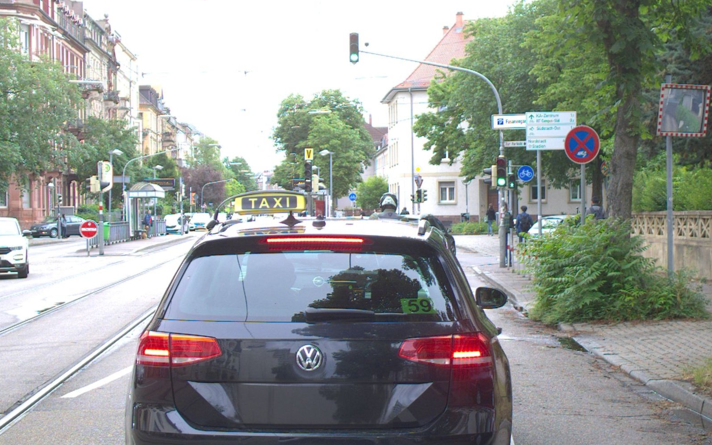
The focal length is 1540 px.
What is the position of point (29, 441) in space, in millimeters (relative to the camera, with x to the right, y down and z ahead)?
(-2218, 1479, 10400)

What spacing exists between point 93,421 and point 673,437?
13.8 feet

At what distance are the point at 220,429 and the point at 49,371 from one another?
343 inches

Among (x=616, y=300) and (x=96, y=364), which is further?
(x=616, y=300)

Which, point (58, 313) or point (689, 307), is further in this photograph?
point (58, 313)

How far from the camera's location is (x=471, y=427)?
6.33m

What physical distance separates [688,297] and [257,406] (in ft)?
51.8

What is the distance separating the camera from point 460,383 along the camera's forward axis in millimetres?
6399

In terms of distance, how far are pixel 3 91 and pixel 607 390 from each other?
6880 centimetres

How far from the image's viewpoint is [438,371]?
6324 millimetres

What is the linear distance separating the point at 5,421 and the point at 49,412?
18.9 inches

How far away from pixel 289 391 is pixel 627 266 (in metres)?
15.9

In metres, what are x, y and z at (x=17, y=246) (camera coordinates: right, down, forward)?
(-8.32, 0.57, 37.66)

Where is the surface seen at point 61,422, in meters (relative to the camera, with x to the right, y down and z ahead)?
(-2.14, 1.45, 11.14)

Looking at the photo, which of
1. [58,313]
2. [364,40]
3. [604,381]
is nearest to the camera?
[604,381]

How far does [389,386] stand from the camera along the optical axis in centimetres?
632

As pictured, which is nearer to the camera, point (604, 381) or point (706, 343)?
point (604, 381)

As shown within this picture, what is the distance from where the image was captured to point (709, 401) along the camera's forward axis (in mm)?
12404

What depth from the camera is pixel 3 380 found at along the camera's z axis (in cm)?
1401

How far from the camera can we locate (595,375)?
15133 mm

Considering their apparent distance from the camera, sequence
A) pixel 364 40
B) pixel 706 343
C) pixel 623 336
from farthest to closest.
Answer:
1. pixel 364 40
2. pixel 623 336
3. pixel 706 343

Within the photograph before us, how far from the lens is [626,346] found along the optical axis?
735 inches

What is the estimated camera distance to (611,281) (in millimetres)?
21818
